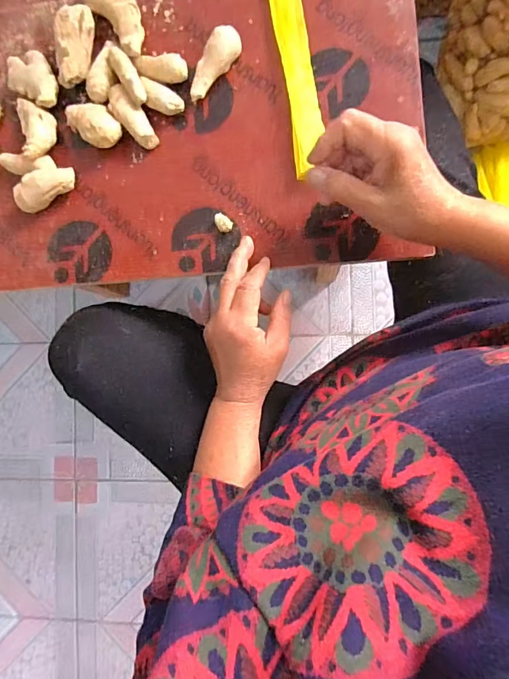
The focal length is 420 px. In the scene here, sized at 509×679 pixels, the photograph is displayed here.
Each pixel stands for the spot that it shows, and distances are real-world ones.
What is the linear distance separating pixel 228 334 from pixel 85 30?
34.7cm

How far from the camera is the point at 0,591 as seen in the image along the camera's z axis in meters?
0.935

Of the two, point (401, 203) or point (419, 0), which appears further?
point (419, 0)

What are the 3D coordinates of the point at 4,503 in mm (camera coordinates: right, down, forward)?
(-571, 373, 950)

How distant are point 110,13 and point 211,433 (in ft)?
1.436

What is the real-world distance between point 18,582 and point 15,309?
609mm

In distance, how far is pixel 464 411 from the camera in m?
0.200

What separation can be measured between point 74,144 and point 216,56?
0.566 ft

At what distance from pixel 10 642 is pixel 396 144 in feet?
3.992

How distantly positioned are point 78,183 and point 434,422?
41.7 cm

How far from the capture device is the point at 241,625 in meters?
0.209

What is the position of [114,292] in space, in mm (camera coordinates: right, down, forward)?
(-305, -102, 910)

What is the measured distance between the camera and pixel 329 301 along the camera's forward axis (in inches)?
34.69

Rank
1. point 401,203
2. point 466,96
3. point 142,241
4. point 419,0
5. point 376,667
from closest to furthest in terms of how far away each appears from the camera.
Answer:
point 376,667 < point 401,203 < point 142,241 < point 466,96 < point 419,0

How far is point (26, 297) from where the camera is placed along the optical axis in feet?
3.098

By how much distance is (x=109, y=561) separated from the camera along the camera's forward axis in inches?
35.28

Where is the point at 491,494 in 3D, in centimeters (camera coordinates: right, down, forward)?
(10.7, 7.0, 18.8)

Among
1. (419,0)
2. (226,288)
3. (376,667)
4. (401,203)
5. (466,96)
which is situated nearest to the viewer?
(376,667)

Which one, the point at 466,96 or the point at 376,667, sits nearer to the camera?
the point at 376,667

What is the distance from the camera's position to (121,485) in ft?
2.972

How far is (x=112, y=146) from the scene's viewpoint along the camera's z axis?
42.6 centimetres

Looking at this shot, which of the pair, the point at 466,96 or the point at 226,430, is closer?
the point at 226,430

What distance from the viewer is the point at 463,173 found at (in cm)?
49.3
